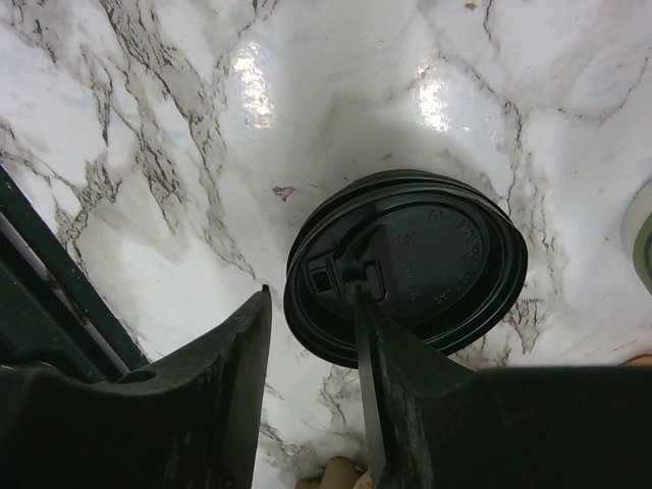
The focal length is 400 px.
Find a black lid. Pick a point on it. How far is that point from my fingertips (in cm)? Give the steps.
Where the fingertips would meet: at (312, 299), depth: about 14.9 cm
Black lid: at (438, 254), depth: about 15.8 cm
Forward = object depth - fingertip depth = 15.8 - 14.9 = 0.9 cm
Right of the fingertips: about 4.9 cm
Down from the fingertips: about -1.7 cm
Total distance = sqrt(forward^2 + right^2 + down^2) = sqrt(0.9^2 + 4.9^2 + (-1.7)^2) = 5.3 cm
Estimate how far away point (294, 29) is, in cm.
12.7
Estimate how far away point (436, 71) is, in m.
0.13
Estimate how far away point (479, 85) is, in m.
0.14
